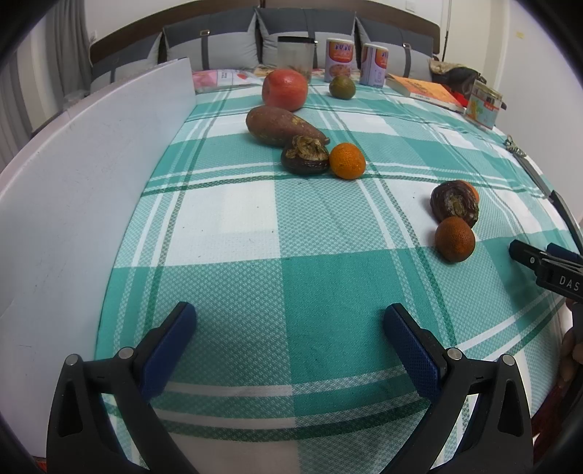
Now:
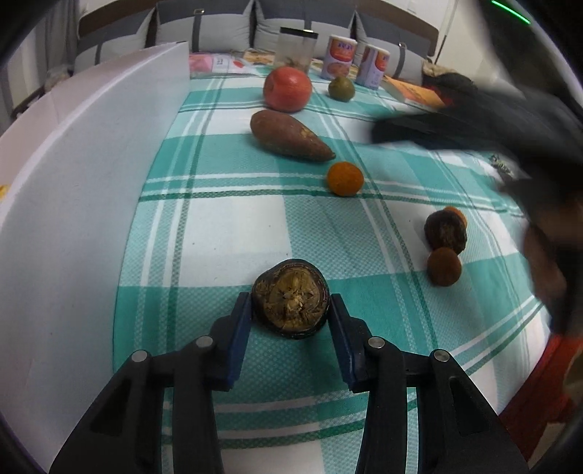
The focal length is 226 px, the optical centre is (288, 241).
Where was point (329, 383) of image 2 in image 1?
[310, 371]
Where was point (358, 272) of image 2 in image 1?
[351, 247]
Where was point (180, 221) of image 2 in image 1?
[174, 210]
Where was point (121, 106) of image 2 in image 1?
[120, 111]
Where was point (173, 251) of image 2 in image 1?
[164, 235]
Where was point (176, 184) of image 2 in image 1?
[175, 179]
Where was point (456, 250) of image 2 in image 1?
[468, 222]
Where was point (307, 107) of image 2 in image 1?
[307, 106]
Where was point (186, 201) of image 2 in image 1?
[182, 192]
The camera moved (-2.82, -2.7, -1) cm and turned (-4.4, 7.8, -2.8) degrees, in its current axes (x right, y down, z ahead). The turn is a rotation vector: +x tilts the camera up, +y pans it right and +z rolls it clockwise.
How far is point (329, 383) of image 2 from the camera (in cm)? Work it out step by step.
Same point in image 1: (310, 371)
Lens distortion: too large to triangulate
Depth ≈ 10.8 cm
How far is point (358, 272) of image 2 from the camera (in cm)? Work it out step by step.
Same point in image 1: (351, 247)
Lens distortion: small
With the camera's turn undone = (351, 247) rotated by (4.4, -7.8, 2.8) degrees = (319, 232)
Parallax in y = 232 - 272 = -40 px
Pixels from centre = 232 - 241 = -9 px
Depth = (focal length * move down - pixels from centre * move ahead) / parallax = (226 * (-2.7) - (-9) * (-1)) / (-40) = (-610.2 - 9) / (-40) = -619.2 / (-40) = 15.5 cm
